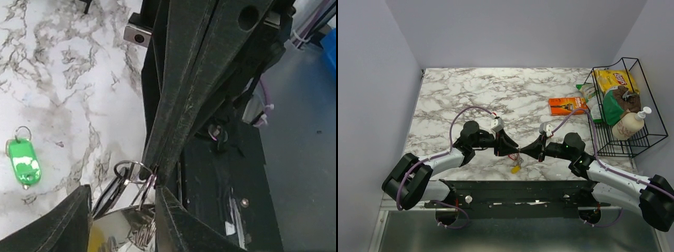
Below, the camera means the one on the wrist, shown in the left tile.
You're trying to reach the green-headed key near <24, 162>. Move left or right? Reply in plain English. To center on the green-headed key near <24, 162>, the arm must translate left.
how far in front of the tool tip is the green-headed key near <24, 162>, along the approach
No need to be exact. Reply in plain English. Only counting the approach direction, the green-headed key near <24, 162> is forward of the fingertip plane by 11 centimetres.
